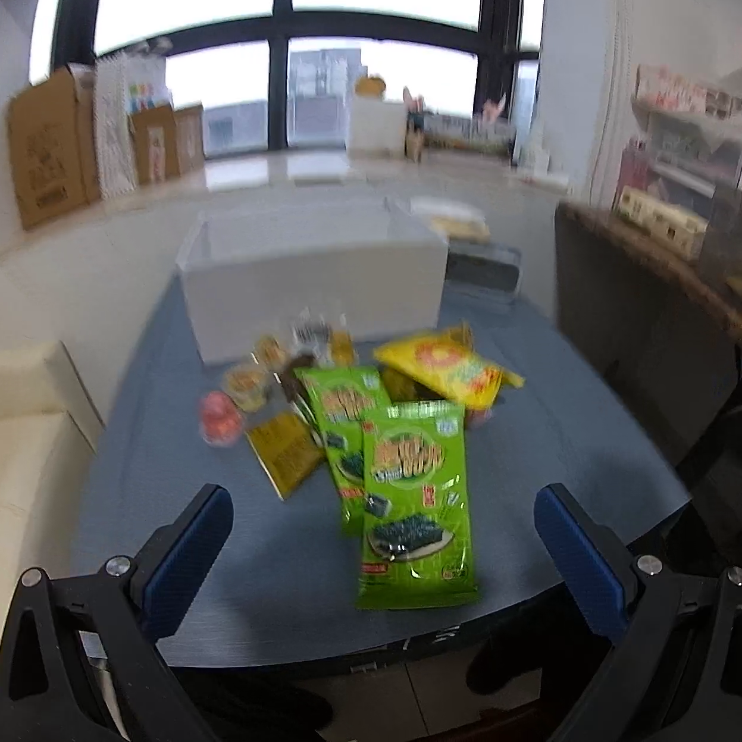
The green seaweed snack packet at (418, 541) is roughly 6.8 centimetres across.
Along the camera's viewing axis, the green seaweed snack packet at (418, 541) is 21.8 centimetres out.
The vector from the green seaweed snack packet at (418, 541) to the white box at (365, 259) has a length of 26.9 centimetres.
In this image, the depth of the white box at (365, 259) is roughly 35.8 centimetres.
